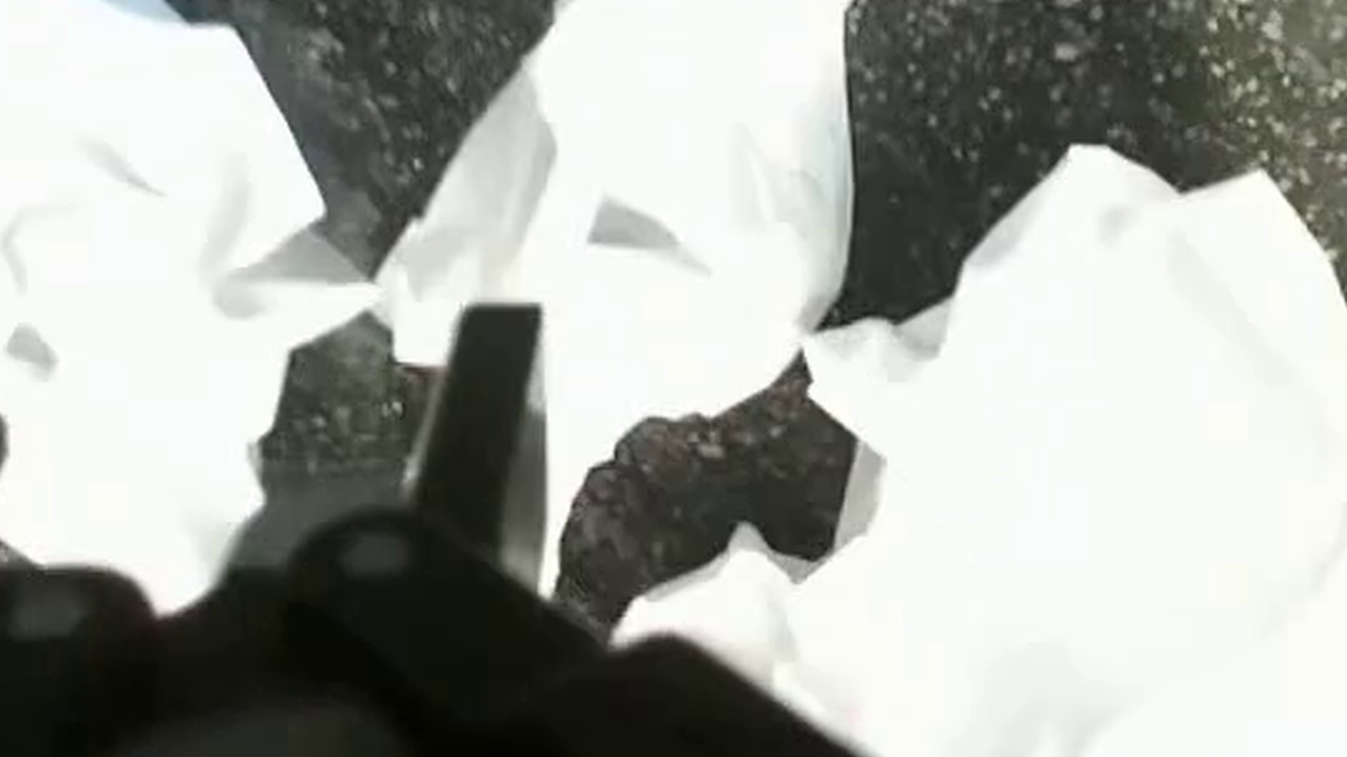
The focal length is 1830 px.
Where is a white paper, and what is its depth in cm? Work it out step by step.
Position in the image: (648, 181)
Edges: (554, 13), (851, 198)
Size in the image = √((851 − 554)² + (198 − 13)²) = 350 px
Physical size ≈ 6.3 cm
Distance = focal length × physical size / size in the image = 1830 × 6.3 / 350 = 32.9 cm
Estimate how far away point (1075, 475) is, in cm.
33.1
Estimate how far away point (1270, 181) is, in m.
0.329
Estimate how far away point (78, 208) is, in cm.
34.1
